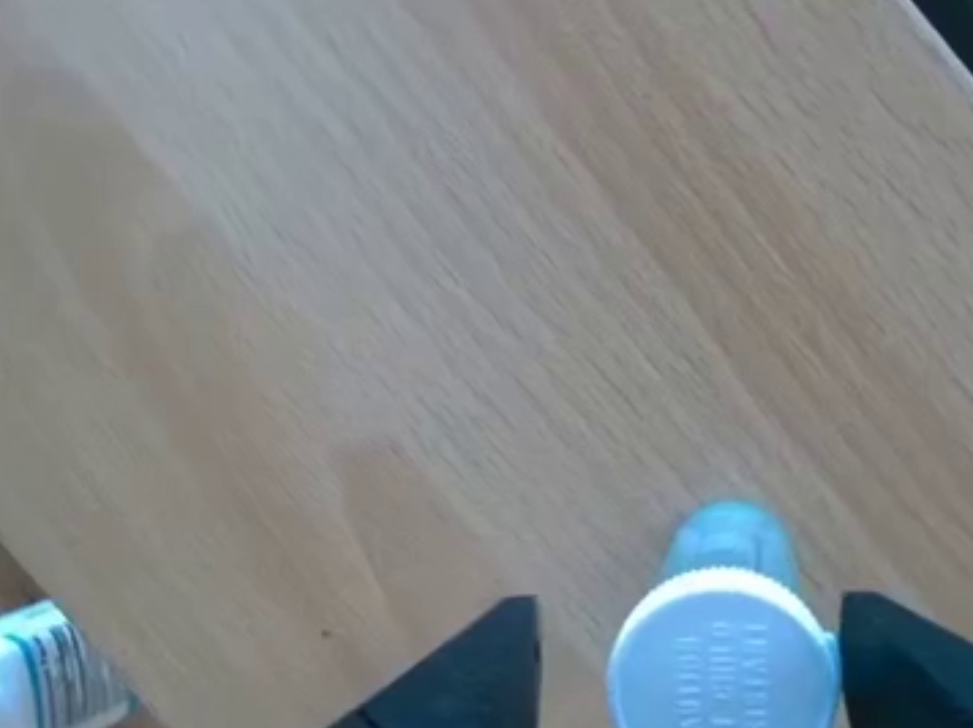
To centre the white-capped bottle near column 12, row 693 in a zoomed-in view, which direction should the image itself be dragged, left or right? right
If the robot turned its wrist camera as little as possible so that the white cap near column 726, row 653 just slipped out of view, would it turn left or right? left
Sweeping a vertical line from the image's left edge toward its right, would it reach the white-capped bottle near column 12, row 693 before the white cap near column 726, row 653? yes
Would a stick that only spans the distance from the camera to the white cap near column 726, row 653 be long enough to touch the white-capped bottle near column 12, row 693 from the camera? no
